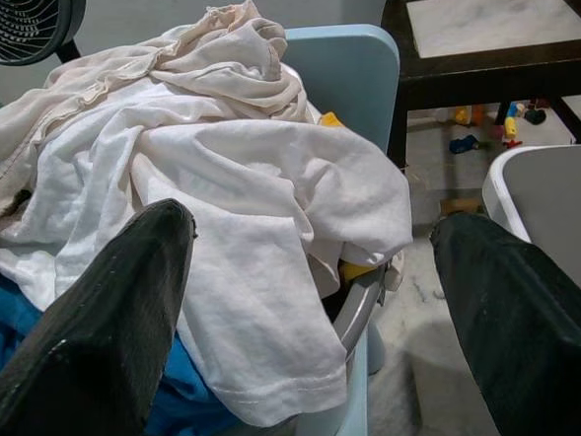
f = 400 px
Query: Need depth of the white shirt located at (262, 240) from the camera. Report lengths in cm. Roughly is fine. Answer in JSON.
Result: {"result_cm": 18}
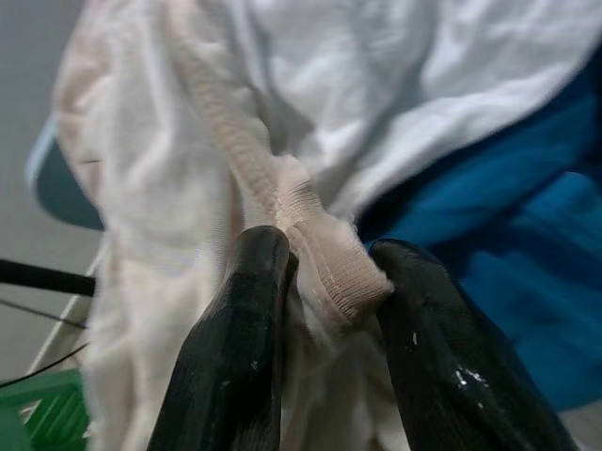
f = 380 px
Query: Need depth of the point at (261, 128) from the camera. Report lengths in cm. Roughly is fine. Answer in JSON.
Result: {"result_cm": 12}
